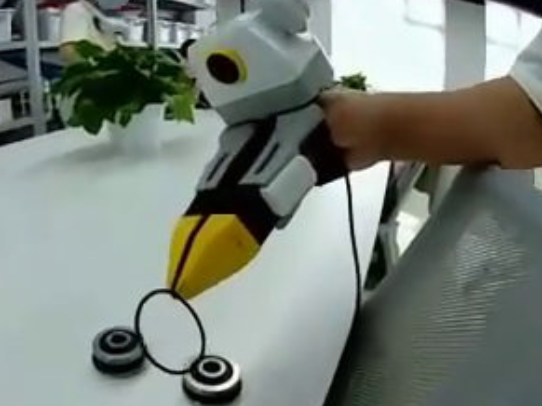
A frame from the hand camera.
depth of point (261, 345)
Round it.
31 centimetres

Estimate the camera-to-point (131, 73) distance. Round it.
85 centimetres

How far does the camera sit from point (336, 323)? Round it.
36 centimetres

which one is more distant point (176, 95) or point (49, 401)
point (176, 95)

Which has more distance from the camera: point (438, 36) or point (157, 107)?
point (438, 36)

